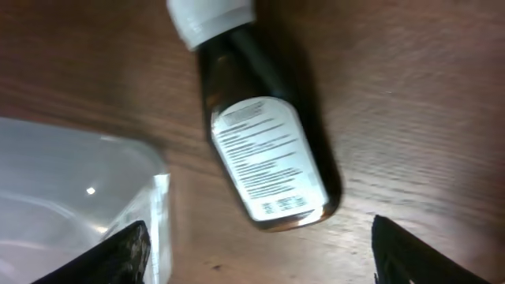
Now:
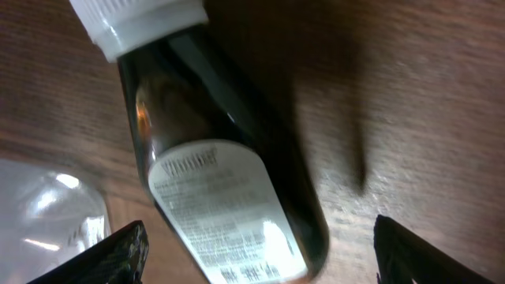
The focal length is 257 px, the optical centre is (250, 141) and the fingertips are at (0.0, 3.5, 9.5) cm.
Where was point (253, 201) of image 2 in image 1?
[286, 141]
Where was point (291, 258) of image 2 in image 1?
[313, 189]
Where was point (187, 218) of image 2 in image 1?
[238, 156]
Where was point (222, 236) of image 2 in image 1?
[263, 171]
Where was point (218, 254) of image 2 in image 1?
[259, 187]
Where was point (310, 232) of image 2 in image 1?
[327, 171]
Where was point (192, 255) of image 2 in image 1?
[238, 191]
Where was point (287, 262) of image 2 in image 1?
[311, 193]
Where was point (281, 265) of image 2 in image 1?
[306, 195]
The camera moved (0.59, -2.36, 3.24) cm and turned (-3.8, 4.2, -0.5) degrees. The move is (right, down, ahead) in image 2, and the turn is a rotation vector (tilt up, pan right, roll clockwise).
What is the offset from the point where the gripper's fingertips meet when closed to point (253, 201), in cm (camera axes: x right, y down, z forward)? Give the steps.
Match in image 1: (286, 141)
Lens distortion: small
Corrected for the turn = (286, 141) rotated by (3.8, -4.2, 0.5) degrees = (267, 124)
Disparity in y = 124 - 201 = -77 px
Pixels from centre = 124 - 141 = -17 px
Depth = (focal length × move down - pixels from centre × move ahead) / disparity = (257 × (-2.36) - (-17) × 3.24) / (-77) = (-606.52 - (-55.08)) / (-77) = -551.44 / (-77) = 7.2 cm
Right of the camera = (x - centre x) × depth / focal length = (253 - 250) × 7.2 / 257 = 0.1 cm
Down from the camera = (y - centre y) × depth / focal length = (201 - 141) × 7.2 / 257 = 1.7 cm
Offset = (right, down, depth) - fingertips = (0.1, 1.7, 7.2) - (0.0, 3.5, 9.5) = (0.1, -1.8, -2.3) cm
Would closing now pinch that exact spot? no
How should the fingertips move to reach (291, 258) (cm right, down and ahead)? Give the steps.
Match in image 1: (313, 189)
Lens distortion: small
Corrected for the turn = (313, 189) rotated by (3.8, -4.2, 0.5) degrees = (292, 171)
Disparity in y = 171 - 258 = -87 px
Pixels from centre = 171 - 141 = 30 px
Depth = (focal length × move down - pixels from centre × move ahead) / disparity = (257 × (-2.36) - 30 × 3.24) / (-87) = (-606.52 - 97.2) / (-87) = -703.72 / (-87) = 8.1 cm
Right of the camera = (x - centre x) × depth / focal length = (291 - 250) × 8.1 / 257 = 1.3 cm
Down from the camera = (y - centre y) × depth / focal length = (258 - 141) × 8.1 / 257 = 3.7 cm
Offset = (right, down, depth) - fingertips = (1.3, 3.7, 8.1) - (0.0, 3.5, 9.5) = (1.3, 0.2, -1.4) cm
Would closing now pinch that exact spot? yes
